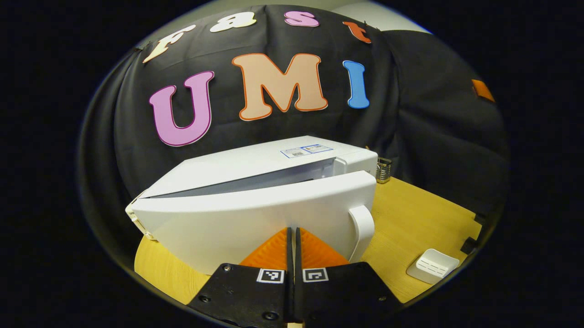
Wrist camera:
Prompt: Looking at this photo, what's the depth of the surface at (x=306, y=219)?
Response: roughly 13.0 cm

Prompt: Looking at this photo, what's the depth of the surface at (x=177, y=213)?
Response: roughly 10.0 cm

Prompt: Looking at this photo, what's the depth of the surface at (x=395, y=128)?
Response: roughly 69.9 cm

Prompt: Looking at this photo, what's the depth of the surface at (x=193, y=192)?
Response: roughly 14.6 cm

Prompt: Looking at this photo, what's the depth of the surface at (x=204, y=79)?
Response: roughly 35.5 cm

